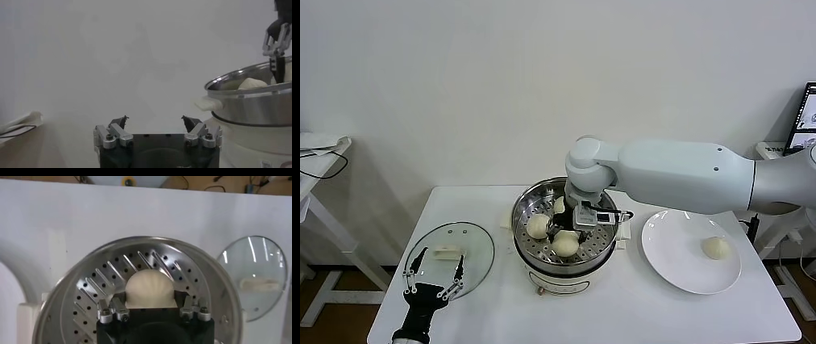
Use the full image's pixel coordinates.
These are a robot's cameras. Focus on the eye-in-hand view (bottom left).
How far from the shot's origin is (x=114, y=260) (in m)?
0.255

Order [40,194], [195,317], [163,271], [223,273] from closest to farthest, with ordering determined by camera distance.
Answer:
[195,317] < [223,273] < [163,271] < [40,194]

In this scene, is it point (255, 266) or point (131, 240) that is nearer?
point (131, 240)

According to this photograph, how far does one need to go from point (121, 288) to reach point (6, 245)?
1.002 feet

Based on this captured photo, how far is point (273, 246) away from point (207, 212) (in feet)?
0.871

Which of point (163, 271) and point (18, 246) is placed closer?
point (163, 271)

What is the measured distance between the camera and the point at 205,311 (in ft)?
0.511

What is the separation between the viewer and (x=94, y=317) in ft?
0.868

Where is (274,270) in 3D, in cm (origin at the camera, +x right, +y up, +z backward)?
(43.8, -2.8, -50.9)

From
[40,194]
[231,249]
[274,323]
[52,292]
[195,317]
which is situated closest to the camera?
[195,317]

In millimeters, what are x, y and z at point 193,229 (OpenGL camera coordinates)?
(135, 95, -434)

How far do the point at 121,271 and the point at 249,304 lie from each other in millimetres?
453

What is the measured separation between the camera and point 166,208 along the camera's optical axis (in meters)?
0.408

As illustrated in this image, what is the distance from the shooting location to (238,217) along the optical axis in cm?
45.6

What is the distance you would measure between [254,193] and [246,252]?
1.089 metres

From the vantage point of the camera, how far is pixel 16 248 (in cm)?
35.2

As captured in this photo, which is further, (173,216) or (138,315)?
(173,216)

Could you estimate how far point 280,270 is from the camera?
1.686 ft

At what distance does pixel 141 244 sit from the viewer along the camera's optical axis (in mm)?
259

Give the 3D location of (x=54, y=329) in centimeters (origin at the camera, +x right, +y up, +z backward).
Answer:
(-14.3, -10.2, -23.0)

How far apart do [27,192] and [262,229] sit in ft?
2.167

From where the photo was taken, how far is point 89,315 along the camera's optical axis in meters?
0.263

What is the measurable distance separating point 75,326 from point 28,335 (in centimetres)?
7.1
